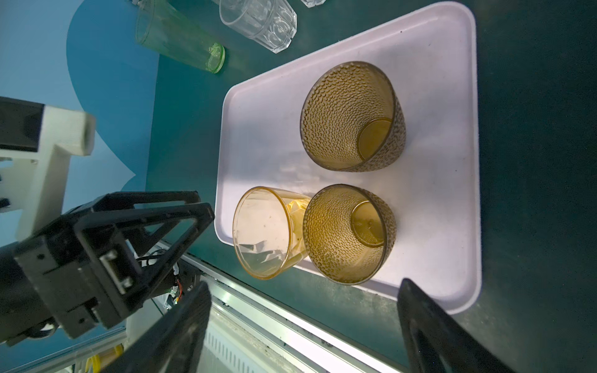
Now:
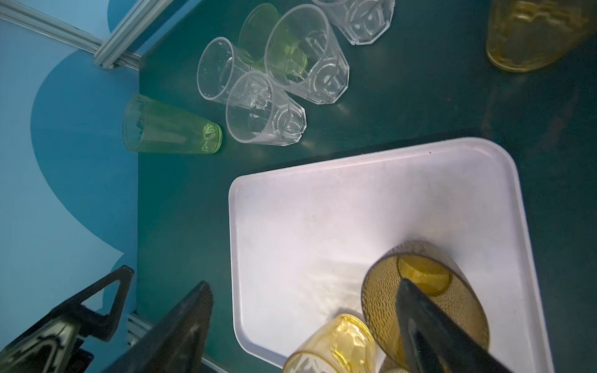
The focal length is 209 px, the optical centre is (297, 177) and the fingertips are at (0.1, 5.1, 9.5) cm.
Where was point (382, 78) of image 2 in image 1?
out of view
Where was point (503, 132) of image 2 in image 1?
out of view
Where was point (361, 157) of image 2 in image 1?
[337, 45]
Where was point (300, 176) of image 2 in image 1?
[285, 78]
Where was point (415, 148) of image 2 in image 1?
[387, 24]
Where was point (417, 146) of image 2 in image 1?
[389, 22]
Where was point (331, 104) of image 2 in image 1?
[320, 5]
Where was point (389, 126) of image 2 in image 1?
[368, 14]
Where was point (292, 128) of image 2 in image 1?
[282, 30]
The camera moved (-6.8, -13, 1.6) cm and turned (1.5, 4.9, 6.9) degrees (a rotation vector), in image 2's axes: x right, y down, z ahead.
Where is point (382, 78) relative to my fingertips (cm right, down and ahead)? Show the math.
In image 1: out of view, so can't triangulate
Depth by eye: about 25.9 cm
Right of the camera: about 10.5 cm
Down from the camera: about -11.4 cm
Offset = (right, down, depth) - fingertips = (10.5, -11.4, 25.9) - (0.1, 5.1, 9.5) = (10.4, -16.5, 16.4) cm
Would closing now pinch that exact spot? no
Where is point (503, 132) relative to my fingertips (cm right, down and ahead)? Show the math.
In image 1: out of view, so can't triangulate
Depth by eye: about 19.8 cm
Right of the camera: about 19.5 cm
Down from the camera: about -4.0 cm
Offset = (right, down, depth) - fingertips = (19.5, -4.0, 19.8) - (0.1, 5.1, 9.5) = (19.4, -9.1, 10.3) cm
Would closing now pinch that exact spot? no
